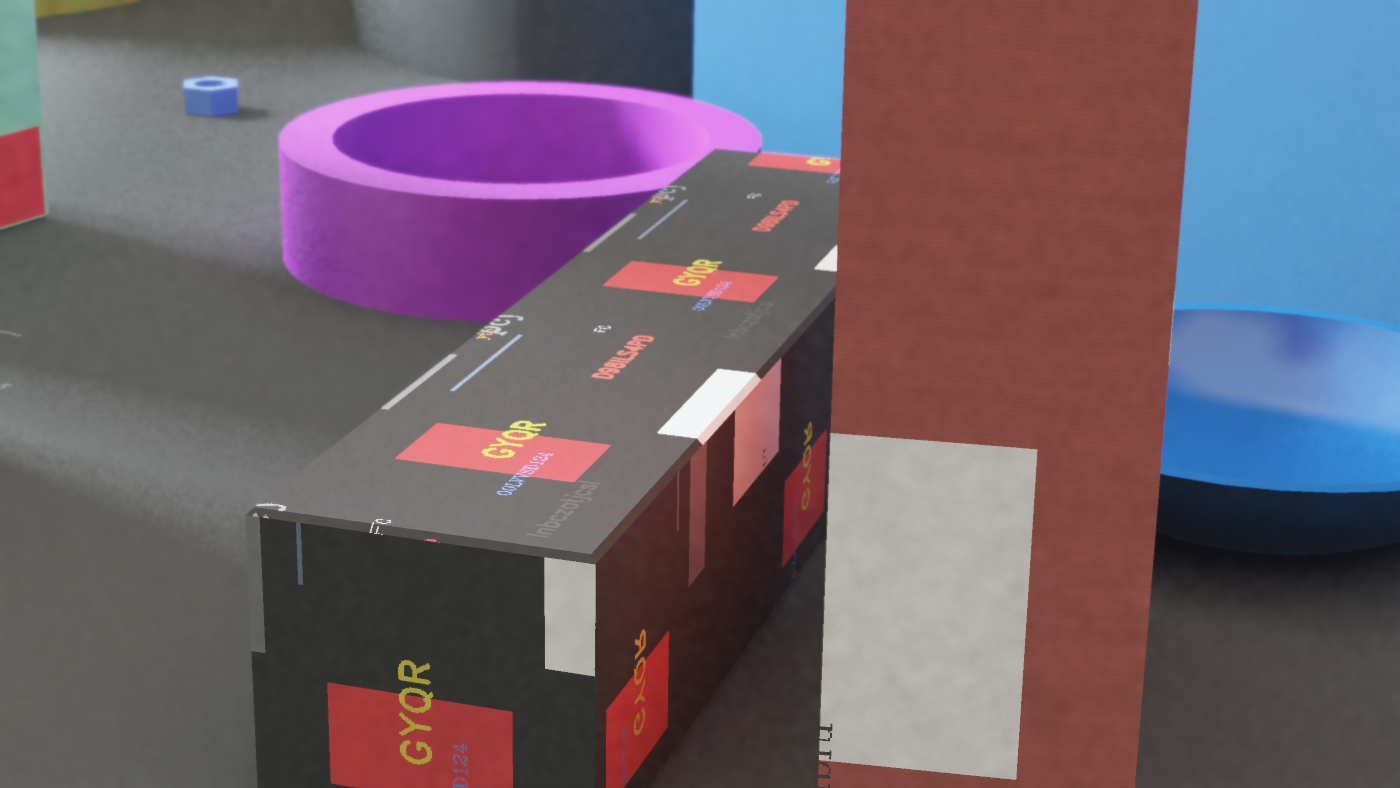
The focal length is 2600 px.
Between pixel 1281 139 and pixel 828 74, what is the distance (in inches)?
4.36

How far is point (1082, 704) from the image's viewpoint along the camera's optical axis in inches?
10.80

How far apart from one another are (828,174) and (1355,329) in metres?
0.092

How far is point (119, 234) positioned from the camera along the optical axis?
538 mm

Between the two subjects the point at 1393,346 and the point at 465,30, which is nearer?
the point at 1393,346

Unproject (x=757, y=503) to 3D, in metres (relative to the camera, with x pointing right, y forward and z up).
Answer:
(0.008, 0.349, -0.015)

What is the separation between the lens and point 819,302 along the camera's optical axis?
0.373 meters

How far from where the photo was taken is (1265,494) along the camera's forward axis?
36.1 centimetres

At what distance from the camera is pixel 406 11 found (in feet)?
2.247

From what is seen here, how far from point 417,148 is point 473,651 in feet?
0.909

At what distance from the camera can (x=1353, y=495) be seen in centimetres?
36.0

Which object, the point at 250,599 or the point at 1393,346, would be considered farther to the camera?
the point at 1393,346

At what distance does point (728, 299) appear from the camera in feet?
1.227

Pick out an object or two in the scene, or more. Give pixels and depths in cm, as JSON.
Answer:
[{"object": "box", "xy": [563, 509], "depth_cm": 29.7}]

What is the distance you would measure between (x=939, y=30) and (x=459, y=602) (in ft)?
0.283

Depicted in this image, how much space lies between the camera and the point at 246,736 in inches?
12.87

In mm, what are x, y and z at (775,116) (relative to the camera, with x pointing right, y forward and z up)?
(16, 555, 59)

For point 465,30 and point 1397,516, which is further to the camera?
point 465,30
